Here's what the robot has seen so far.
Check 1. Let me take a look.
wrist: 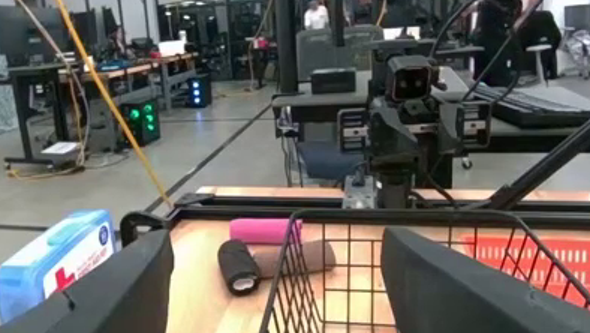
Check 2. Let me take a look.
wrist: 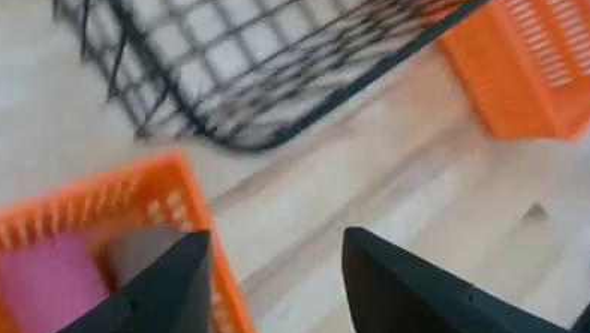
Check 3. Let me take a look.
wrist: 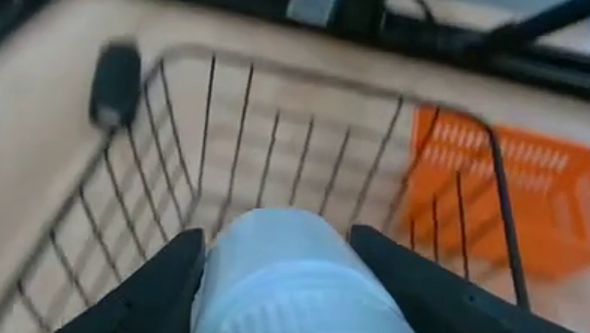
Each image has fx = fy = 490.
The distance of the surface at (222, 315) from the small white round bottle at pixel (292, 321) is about 1.2cm.
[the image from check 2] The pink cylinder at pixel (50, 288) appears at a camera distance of 19.2cm.
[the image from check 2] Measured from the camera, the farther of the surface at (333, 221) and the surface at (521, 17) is the surface at (521, 17).
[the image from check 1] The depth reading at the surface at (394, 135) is 58.8cm.
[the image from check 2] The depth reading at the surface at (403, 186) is 35.0cm.
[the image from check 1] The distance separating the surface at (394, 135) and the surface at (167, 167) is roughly 370.6cm.
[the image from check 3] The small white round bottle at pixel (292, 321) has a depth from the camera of 6.4cm.
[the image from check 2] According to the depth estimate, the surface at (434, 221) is 36.0cm from the camera.
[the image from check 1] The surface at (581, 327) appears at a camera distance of 6.7cm.
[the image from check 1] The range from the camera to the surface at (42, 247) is 41.5cm.
